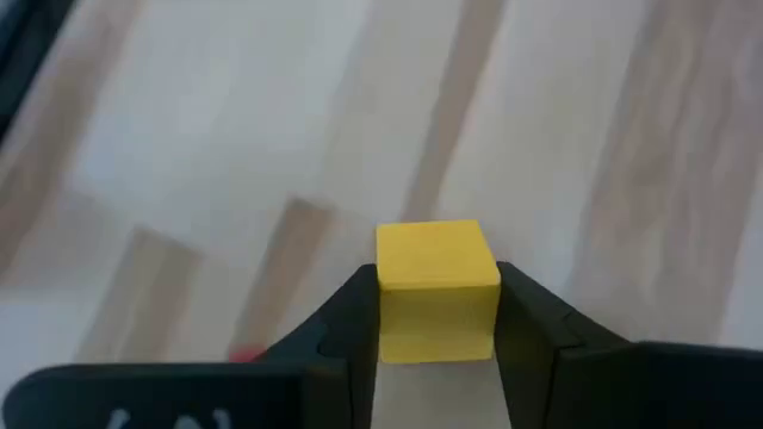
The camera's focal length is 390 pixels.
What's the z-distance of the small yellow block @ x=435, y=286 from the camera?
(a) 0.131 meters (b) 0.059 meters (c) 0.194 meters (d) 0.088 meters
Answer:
(d) 0.088 meters
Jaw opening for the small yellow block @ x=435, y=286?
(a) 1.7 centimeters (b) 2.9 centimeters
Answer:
(b) 2.9 centimeters
